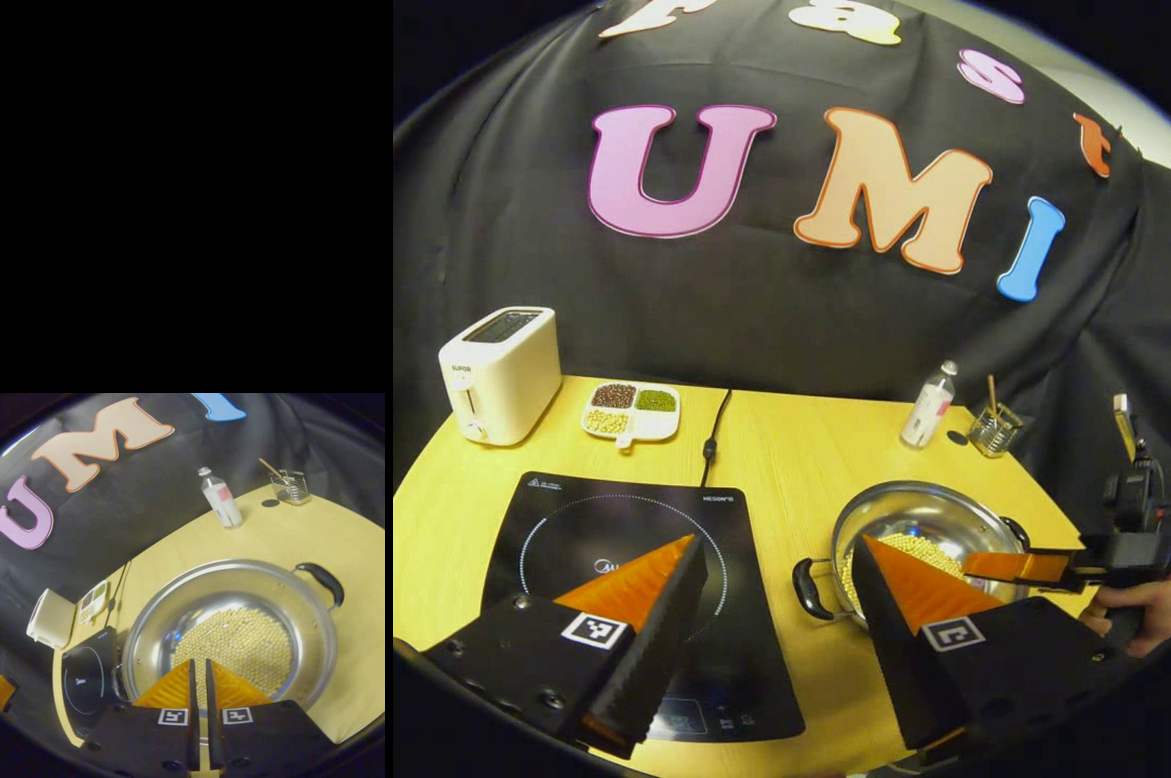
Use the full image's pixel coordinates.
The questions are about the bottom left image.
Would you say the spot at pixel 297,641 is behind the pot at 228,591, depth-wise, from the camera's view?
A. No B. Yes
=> A
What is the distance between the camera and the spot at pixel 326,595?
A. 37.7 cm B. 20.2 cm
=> B
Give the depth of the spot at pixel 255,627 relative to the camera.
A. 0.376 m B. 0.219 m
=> B
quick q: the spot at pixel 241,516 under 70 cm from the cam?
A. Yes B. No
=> A
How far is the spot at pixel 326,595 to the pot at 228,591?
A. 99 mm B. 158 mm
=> B
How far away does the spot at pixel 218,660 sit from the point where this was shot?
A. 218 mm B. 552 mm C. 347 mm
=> A
